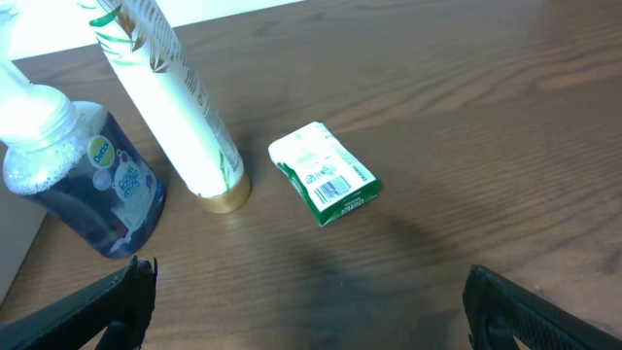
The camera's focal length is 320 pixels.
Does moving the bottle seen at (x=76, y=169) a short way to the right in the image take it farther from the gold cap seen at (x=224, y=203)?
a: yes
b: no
b
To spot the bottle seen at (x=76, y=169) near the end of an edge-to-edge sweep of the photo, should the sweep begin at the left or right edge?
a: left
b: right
b
